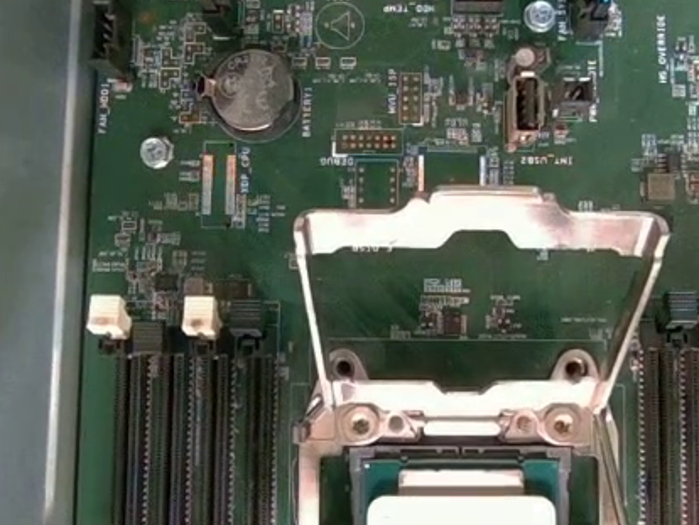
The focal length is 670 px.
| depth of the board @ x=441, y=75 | 17 cm |
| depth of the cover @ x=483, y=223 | 11 cm |
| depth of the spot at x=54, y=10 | 16 cm |
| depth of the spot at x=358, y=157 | 17 cm |
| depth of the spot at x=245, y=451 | 16 cm |
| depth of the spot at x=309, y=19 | 17 cm |
